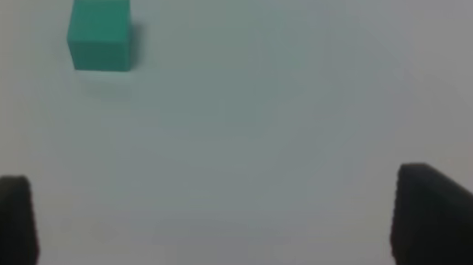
i need the depth for the teal block
Give it in inches.
Roughly 14.9 in.
The gripper must shift which way to line up with the teal block, left or right?
Left.
